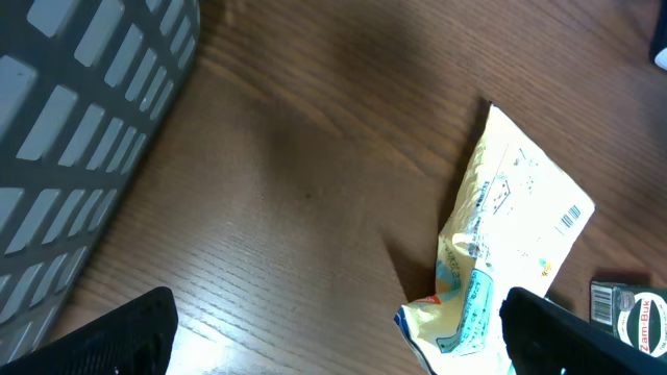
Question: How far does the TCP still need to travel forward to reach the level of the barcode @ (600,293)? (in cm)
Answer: About 15.8 centimetres.

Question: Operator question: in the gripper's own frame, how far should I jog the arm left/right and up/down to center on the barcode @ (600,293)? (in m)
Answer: Right: 0.238 metres, then down: 0.145 metres.

